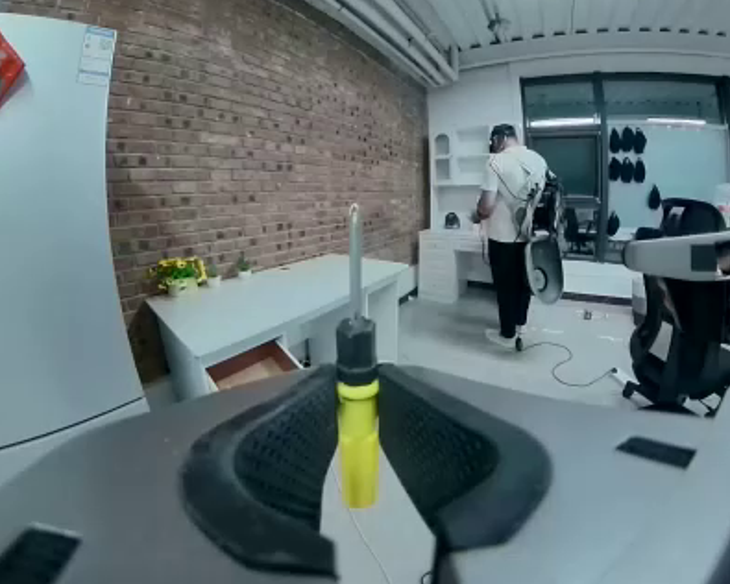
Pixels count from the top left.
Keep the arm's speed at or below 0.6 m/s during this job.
Distance of the screwdriver located at (357, 427) from the lens? Answer: around 0.4 ft
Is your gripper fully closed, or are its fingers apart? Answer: Open, with its fingers apart
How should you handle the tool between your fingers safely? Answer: Hold it firmly by its handle and keep the metal tip pointed away from people.
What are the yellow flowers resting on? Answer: The white desk
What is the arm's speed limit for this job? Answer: 0.6 m/s
